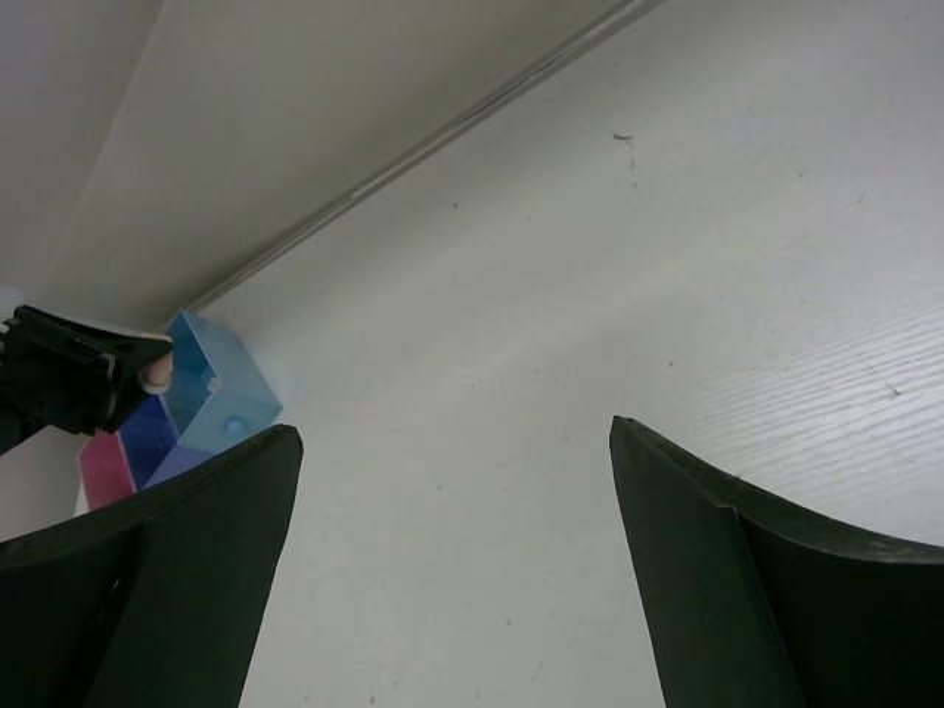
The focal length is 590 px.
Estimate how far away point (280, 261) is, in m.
0.71
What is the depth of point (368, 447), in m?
0.52
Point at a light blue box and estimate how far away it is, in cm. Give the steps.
Location: (221, 401)
Edge pixels: (166, 405), (248, 355)
Apparent size = sqrt((248 - 166)^2 + (405 - 355)^2) = 96 px
Real size ≈ 9.8 cm
Depth = focal length * real size / apparent size = 590 * 9.8 / 96 = 60.2 cm
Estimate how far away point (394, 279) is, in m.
0.58
